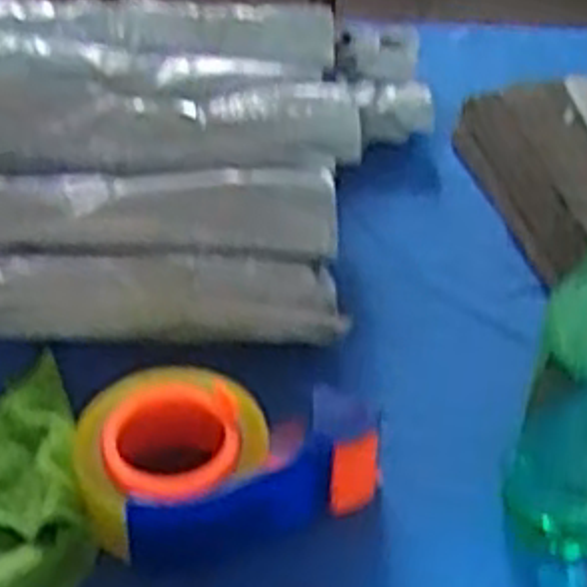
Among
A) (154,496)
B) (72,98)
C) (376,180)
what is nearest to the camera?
(154,496)

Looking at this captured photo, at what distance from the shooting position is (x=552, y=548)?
0.66 metres

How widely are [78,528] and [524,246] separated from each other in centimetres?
39.9

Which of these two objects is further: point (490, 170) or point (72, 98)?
point (490, 170)

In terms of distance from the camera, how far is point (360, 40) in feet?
3.12

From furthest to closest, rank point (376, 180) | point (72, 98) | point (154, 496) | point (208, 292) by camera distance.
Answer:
1. point (376, 180)
2. point (72, 98)
3. point (208, 292)
4. point (154, 496)

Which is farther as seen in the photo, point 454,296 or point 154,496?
point 454,296

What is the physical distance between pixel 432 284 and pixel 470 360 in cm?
6.4

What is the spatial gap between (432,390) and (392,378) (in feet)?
0.10

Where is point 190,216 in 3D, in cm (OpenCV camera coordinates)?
(-6.6, -5.0, 76.8)

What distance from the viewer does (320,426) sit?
655 mm

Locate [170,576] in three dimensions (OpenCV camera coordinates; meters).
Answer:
(-0.064, 0.148, 0.635)

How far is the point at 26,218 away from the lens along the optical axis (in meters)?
0.77

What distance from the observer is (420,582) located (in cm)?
65.5

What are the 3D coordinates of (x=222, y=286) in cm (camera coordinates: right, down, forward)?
(-4.4, -0.5, 74.3)

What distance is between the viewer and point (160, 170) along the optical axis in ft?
2.62

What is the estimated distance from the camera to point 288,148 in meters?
0.80

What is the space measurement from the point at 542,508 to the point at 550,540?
0.02m

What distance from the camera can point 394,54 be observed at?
38.75 inches

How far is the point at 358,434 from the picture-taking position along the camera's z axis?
2.132 ft

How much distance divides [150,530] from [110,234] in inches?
8.42

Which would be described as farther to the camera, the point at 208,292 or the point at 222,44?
the point at 222,44

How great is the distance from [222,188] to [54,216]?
0.358 ft
